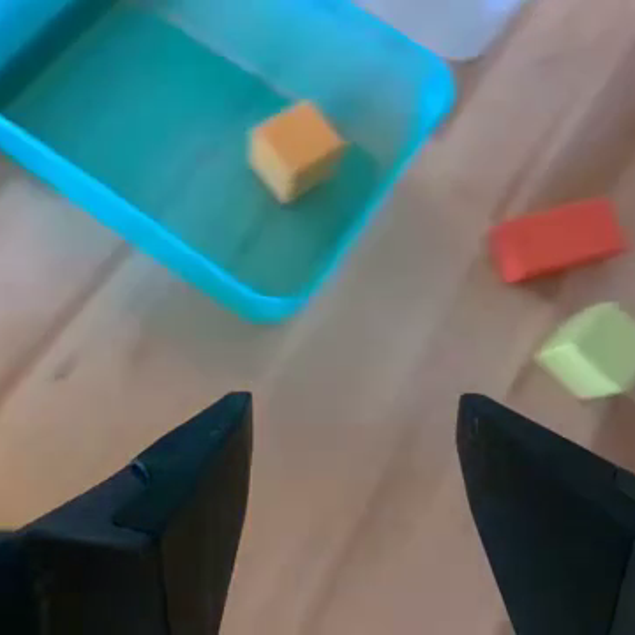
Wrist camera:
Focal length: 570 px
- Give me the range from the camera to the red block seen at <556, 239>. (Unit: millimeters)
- 273 mm, roughly.
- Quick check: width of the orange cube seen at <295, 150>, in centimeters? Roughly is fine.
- Roughly 4 cm.
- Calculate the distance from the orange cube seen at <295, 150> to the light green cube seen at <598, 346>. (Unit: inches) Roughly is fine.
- Close to 6 in.
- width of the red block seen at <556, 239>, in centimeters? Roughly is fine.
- 3 cm wide.
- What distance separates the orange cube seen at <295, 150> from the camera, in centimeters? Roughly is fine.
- The depth is 26 cm.
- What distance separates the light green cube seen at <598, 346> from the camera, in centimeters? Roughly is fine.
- 24 cm.
